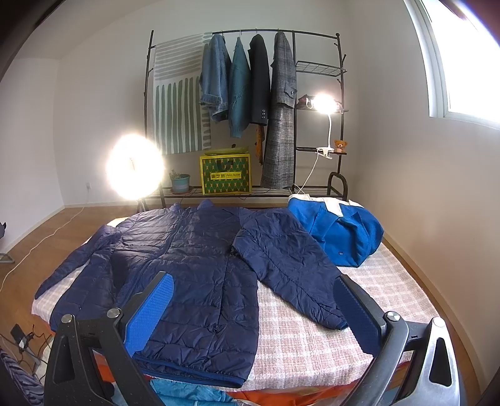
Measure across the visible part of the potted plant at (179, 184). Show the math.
Physical size ≈ 14.7 cm
Endpoints: (179, 173), (179, 193)
Size in the image = 193 − 173 = 20 px
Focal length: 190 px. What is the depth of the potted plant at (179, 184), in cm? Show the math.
Depth = focal length × physical size / size in the image = 190 × 14.7 / 20 = 139.7 cm
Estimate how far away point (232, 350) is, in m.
0.26
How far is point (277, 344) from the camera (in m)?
0.29
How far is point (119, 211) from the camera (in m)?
1.72
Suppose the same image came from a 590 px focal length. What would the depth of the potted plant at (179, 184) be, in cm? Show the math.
Depth = focal length × physical size / size in the image = 590 × 14.7 / 20 = 433.6 cm
